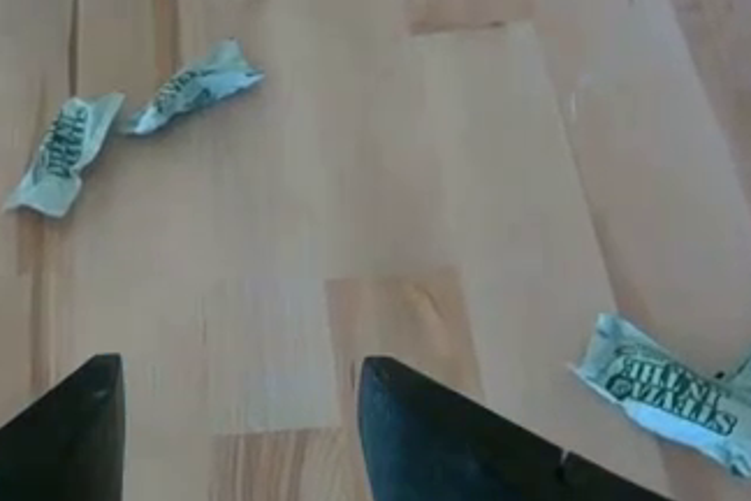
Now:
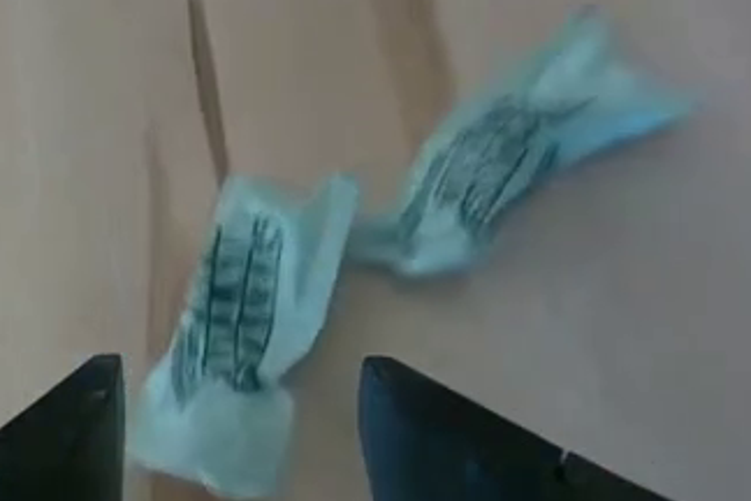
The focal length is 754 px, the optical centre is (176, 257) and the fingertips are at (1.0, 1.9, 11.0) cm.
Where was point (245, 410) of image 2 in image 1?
[61, 182]
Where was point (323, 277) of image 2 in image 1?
[101, 130]
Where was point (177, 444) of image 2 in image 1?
[29, 196]
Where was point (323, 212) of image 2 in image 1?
[106, 104]
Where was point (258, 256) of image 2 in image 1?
[78, 124]
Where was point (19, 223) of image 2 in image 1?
out of view
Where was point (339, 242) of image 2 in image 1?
[110, 117]
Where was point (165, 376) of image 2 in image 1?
[30, 176]
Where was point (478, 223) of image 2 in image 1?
[162, 109]
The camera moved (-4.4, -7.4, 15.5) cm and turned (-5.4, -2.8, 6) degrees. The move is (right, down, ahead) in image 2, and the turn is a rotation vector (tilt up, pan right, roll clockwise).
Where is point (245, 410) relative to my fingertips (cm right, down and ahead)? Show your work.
Same point in image 1: (61, 182)
Lens distortion: small
With the camera's turn undone = (61, 182) rotated by (5.4, 2.8, -6) degrees = (86, 121)
Disparity in y = 121 - 410 = -289 px
Pixels from centre = 121 - 257 = -136 px
Depth = (focal length * move down - pixels from centre * move ahead) / disparity = (754 * (-7.4) - (-136) * 15.5) / (-289) = (-5579.6 - (-2108)) / (-289) = -3471.6 / (-289) = 12.0 cm
Right of the camera = (x - centre x) * depth / focal length = (245 - 176) * 12.0 / 754 = 1.1 cm
Down from the camera = (y - centre y) * depth / focal length = (410 - 257) * 12.0 / 754 = 2.4 cm
Offset = (right, down, depth) - fingertips = (1.1, 2.4, 12.0) - (1.0, 1.9, 11.0) = (0.1, 0.5, 1.0) cm
Between the fingers? maybe
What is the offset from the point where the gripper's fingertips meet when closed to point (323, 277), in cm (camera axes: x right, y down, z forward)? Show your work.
Same point in image 1: (101, 130)
Lens distortion: small
With the camera's turn undone = (101, 130) rotated by (5.4, 2.8, -6) degrees = (120, 63)
Disparity in y = 63 - 277 = -214 px
Pixels from centre = 63 - 257 = -194 px
Depth = (focal length * move down - pixels from centre * move ahead) / disparity = (754 * (-7.4) - (-194) * 15.5) / (-214) = (-5579.6 - (-3007)) / (-214) = -2572.6 / (-214) = 12.0 cm
Right of the camera = (x - centre x) * depth / focal length = (323 - 176) * 12.0 / 754 = 2.3 cm
Down from the camera = (y - centre y) * depth / focal length = (277 - 257) * 12.0 / 754 = 0.3 cm
Offset = (right, down, depth) - fingertips = (2.3, 0.3, 12.0) - (1.0, 1.9, 11.0) = (1.3, -1.6, 1.0) cm
Between the fingers? no
